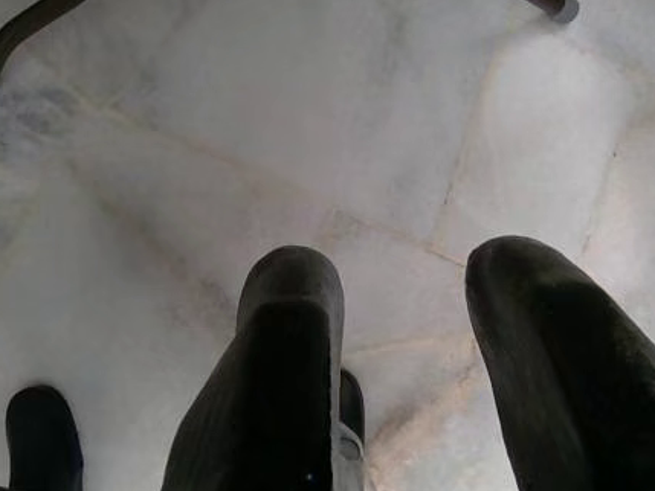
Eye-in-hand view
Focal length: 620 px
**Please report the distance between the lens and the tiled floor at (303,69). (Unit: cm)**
Roughly 66.1 cm from the viewpoint.

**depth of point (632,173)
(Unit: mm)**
About 632 mm.

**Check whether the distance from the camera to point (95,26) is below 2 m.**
Yes.

